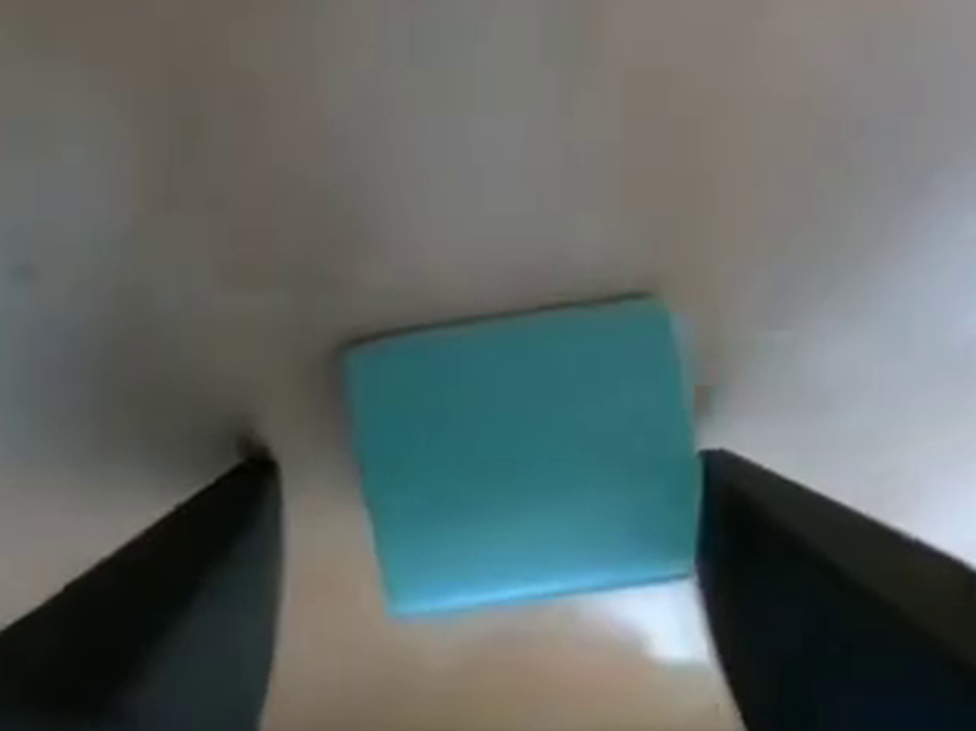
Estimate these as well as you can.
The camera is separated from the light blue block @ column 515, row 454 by 9.0 centimetres.
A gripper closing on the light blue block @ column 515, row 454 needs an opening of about 3.0 centimetres.
